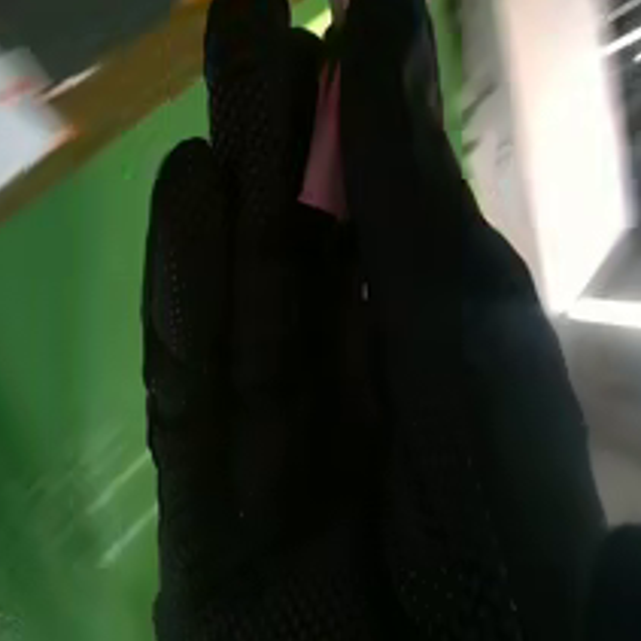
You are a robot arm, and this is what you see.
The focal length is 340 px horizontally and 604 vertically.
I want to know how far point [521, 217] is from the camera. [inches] Somewhere near 116.9 inches.
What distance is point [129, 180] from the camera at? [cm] That's 40.9 centimeters.
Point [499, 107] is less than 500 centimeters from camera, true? yes
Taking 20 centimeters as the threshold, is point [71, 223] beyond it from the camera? yes
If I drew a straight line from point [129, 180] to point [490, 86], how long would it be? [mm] Estimated: 3080 millimeters.
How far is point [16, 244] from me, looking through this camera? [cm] It's roughly 37.0 centimeters from the lens.
